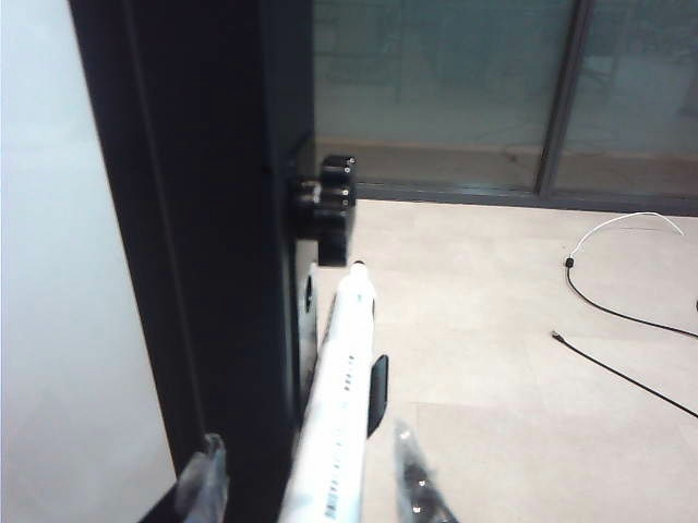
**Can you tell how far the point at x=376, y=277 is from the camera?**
About 173.1 cm from the camera.

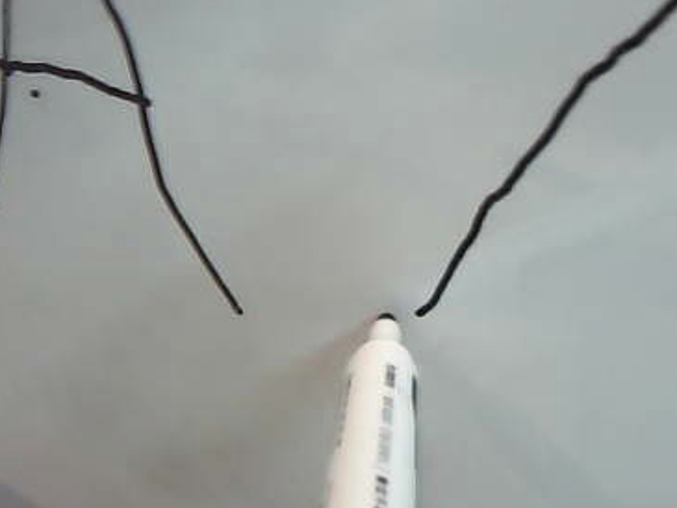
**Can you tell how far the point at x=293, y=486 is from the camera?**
About 24.6 cm from the camera.

